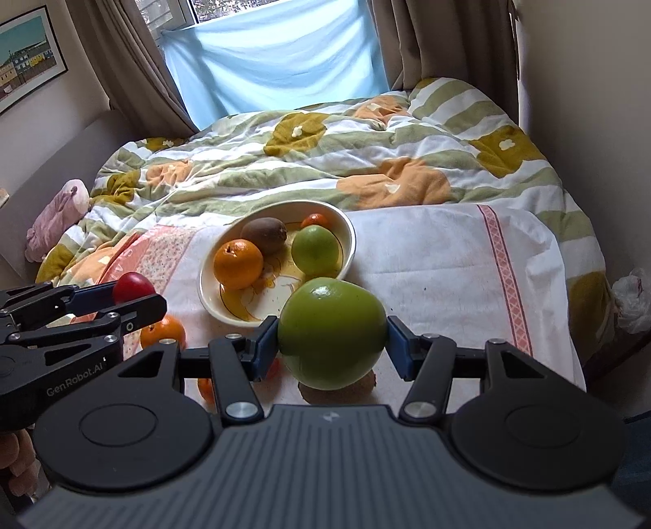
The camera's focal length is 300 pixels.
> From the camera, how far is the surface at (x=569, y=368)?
The camera sees the surface at (x=569, y=368) at a depth of 165 mm.
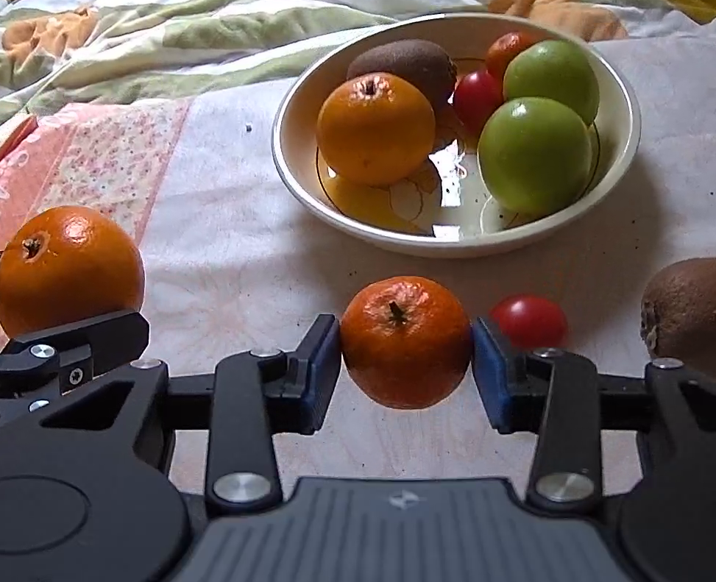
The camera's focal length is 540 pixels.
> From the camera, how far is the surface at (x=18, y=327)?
The camera sees the surface at (x=18, y=327) at a depth of 159 mm.
